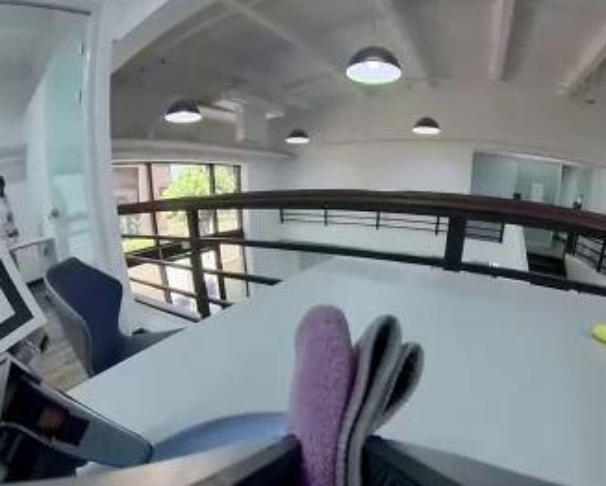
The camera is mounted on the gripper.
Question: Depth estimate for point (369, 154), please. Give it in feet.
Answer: 21.8 feet from the camera.

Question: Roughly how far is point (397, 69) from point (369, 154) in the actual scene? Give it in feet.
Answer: The distance is about 14.2 feet.

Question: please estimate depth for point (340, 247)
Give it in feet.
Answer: The depth is 3.7 feet.

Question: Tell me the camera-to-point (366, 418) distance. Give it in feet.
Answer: Maybe 0.3 feet.

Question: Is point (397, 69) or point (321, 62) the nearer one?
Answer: The nearer one is point (397, 69).

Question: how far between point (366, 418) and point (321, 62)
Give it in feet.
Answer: Straight line: 20.0 feet.

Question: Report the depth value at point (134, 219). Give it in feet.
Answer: Its depth is about 17.9 feet.

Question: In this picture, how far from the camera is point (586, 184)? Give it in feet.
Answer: Around 14.9 feet.

